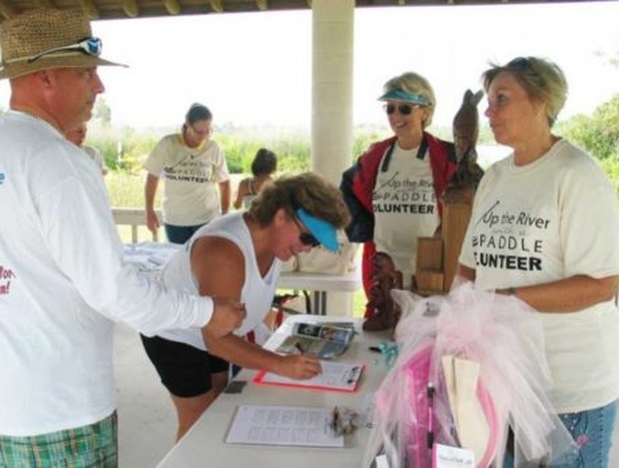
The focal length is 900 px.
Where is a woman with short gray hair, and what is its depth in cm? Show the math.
Location: (397, 184)
Edge pixels: (373, 327), (419, 74)
Apparent size = √((419 − 373)² + (327 − 74)²) = 257 px
True size ≈ 90.8 cm
Distance = focal length × true size ÷ apparent size = 900 × 90.8 ÷ 257 = 318.0 cm
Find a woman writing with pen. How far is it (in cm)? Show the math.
Location: (248, 280)
Edge pixels: (178, 439), (310, 175)
Apparent size = √((310 − 178)² + (439 − 175)²) = 295 px
True size ≈ 81.4 cm
Distance = focal length × true size ÷ apparent size = 900 × 81.4 ÷ 295 = 248.3 cm
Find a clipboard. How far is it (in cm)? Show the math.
Location: (320, 381)
Edge pixels: (253, 381), (362, 373)
Apparent size = √((362 − 253)² + (381 − 373)²) = 109 px
True size ≈ 30.2 cm
Distance = focal length × true size ÷ apparent size = 900 × 30.2 ÷ 109 = 249.4 cm
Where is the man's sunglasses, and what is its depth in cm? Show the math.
Location: (80, 46)
Edge pixels: (28, 59), (102, 45)
Apparent size = √((102 − 28)² + (59 − 45)²) = 75 px
True size ≈ 17.1 cm
Distance = focal length × true size ÷ apparent size = 900 × 17.1 ÷ 75 = 205.2 cm
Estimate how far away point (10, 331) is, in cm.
198.6
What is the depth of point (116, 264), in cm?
197.0
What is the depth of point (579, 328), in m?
2.102
